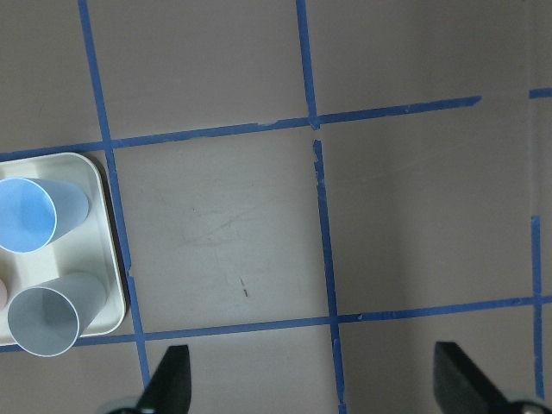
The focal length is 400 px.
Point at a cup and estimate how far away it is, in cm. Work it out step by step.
Position in the image: (50, 314)
Edges: (47, 281), (70, 346)
Span in pixels = √((70 - 47)² + (346 - 281)²) = 69 px
Real span ≈ 7.2 cm
Depth = focal length · real span / span in pixels = 400 · 7.2 / 69 = 41.7 cm
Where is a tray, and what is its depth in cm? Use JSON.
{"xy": [84, 249], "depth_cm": 47.8}
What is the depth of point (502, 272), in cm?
46.8
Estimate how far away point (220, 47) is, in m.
0.44
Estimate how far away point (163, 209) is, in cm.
47.0
